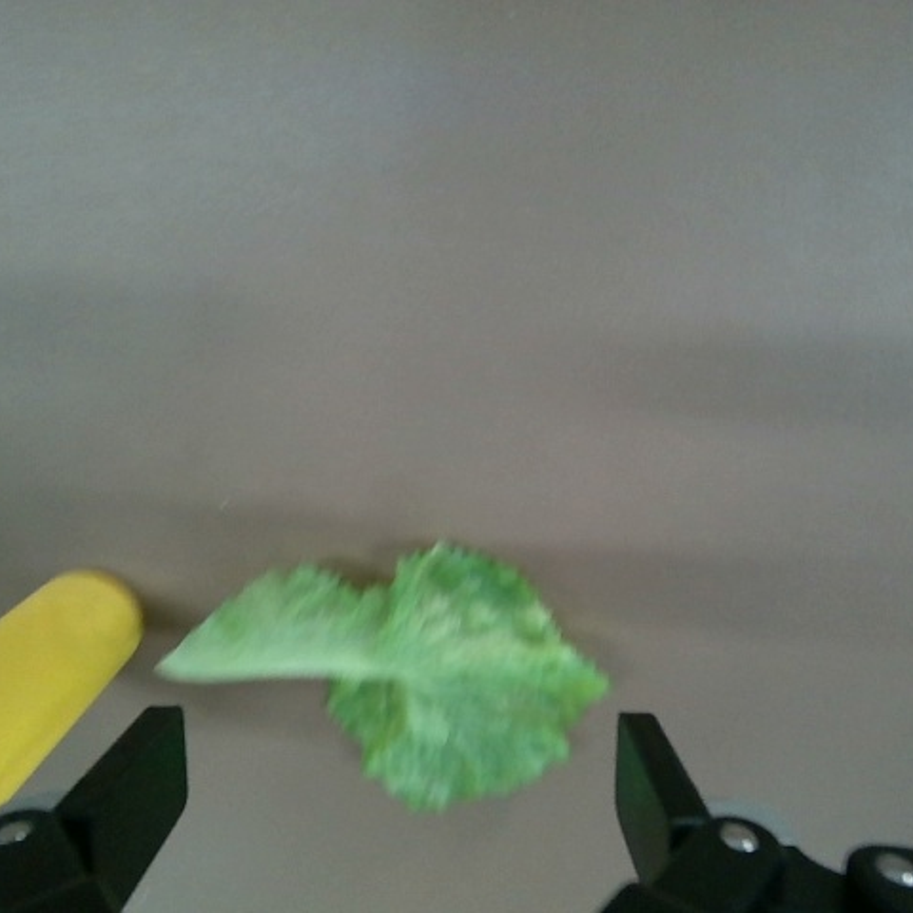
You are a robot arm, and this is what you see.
Is the arm lined up on the lettuce leaf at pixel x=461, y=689, give or take 2 centimetres? (yes/no)
No

